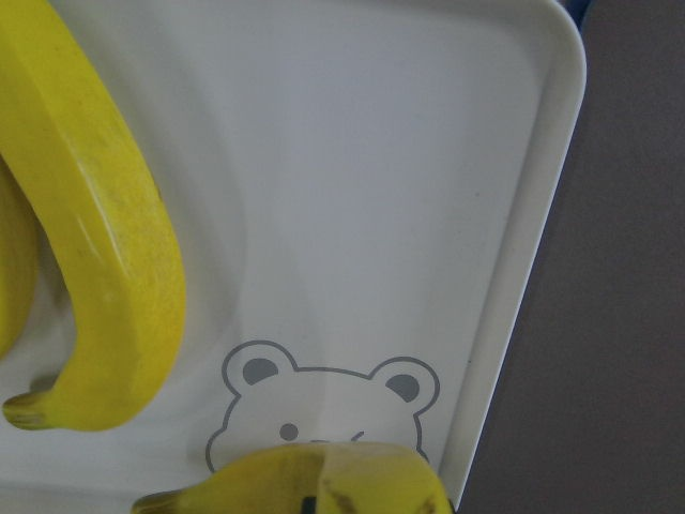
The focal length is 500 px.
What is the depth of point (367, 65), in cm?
18.2
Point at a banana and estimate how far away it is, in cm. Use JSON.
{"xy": [72, 155], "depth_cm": 15.6}
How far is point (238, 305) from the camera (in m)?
0.22
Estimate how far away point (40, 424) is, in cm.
21.9
